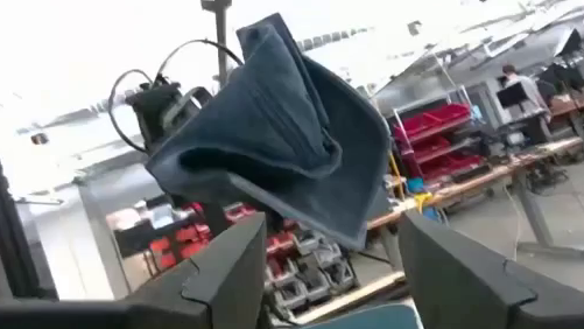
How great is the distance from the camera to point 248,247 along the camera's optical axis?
0.080 m

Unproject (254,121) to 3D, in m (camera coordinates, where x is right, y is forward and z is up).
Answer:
(-0.025, 0.254, 0.029)

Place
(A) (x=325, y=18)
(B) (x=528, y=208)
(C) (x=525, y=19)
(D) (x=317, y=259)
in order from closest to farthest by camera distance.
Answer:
1. (D) (x=317, y=259)
2. (B) (x=528, y=208)
3. (A) (x=325, y=18)
4. (C) (x=525, y=19)

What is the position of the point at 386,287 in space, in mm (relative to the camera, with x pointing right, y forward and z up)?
(217, 857, -283)

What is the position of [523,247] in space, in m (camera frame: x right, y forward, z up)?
(2.031, 3.236, -0.731)

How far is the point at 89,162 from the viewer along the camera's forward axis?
5278 mm

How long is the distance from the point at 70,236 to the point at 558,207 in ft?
20.178

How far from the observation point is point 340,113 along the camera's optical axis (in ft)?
1.039

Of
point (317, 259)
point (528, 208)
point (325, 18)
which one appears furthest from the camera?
point (325, 18)

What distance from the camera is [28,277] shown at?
0.679m

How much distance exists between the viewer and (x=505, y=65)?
5519 millimetres

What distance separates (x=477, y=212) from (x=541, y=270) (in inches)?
88.13

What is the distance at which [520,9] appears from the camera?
215.37 inches

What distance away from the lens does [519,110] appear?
5.362 m

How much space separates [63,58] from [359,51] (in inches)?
150.79

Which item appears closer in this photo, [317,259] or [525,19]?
[317,259]

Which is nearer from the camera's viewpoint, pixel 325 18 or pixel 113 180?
pixel 325 18

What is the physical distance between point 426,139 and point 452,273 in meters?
6.211

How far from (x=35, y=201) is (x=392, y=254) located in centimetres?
478.8

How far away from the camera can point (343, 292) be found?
2525 mm

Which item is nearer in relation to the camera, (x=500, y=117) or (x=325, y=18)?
(x=325, y=18)

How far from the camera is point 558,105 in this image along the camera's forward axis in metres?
5.076
